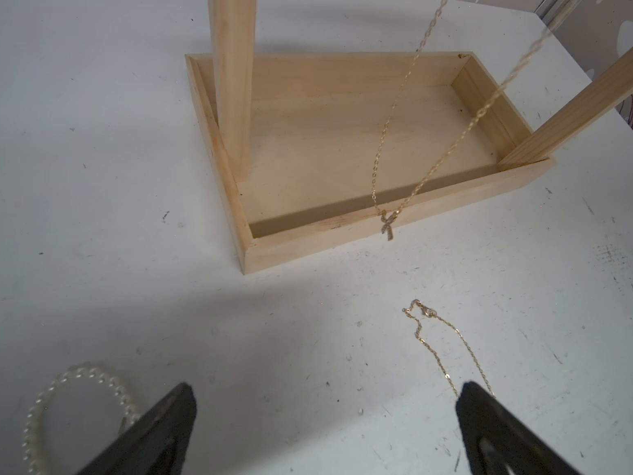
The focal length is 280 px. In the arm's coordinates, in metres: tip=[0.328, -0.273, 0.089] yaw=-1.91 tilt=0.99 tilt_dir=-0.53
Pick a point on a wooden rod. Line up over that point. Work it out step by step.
Wooden rod: pixel (238, 38)
Where the gripper would land: (288, 396)
Error right in the image ≈ -0.046 m
Error up in the image ≈ 0.125 m
Image right, in the arm's axes = (cos(yaw), sin(yaw)) = (cos(-1.91), sin(-1.91)) = (-0.333, -0.943)
Image up, in the arm's axes = (-sin(yaw), cos(yaw)) = (0.943, -0.333)
Move = error right × image right + error up × image up = -0.046 × (-0.333, -0.943) + 0.125 × (0.943, -0.333) = (0.133, 0.002) m
New position = tip + move = (0.328, -0.273) + (0.133, 0.002) = (0.461, -0.271) m
Length of the move = √(0.133² + 0.002²) = 0.133 m
Lined up before the move (within 0.02 m)? 0.133 ≥ 0.02, so no
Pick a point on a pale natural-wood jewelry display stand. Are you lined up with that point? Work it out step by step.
Pale natural-wood jewelry display stand: pixel (292, 114)
Where the gripper would land: (288, 396)
Error right in the image ≈ -0.011 m
Error up in the image ≈ 0.208 m
Image right, in the arm's axes = (cos(yaw), sin(yaw)) = (cos(-1.91), sin(-1.91)) = (-0.333, -0.943)
Image up, in the arm's axes = (-sin(yaw), cos(yaw)) = (0.943, -0.333)
Move = error right × image right + error up × image up = -0.011 × (-0.333, -0.943) + 0.208 × (0.943, -0.333) = (0.200, -0.059) m
New position = tip + move = (0.328, -0.273) + (0.200, -0.059) = (0.528, -0.332) m
Length of the move = √(0.200² + (-0.059)²) = 0.209 m
Lined up (within 0.02 m)? 0.209 ≥ 0.02, so no
